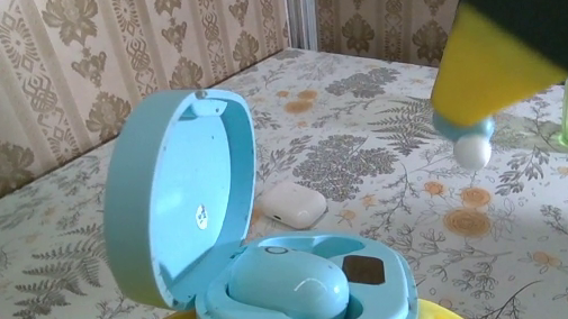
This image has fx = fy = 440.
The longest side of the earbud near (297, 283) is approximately 0.8 in.
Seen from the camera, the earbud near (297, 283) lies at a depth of 2.8 in.
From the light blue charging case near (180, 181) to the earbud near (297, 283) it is 1.4 in.
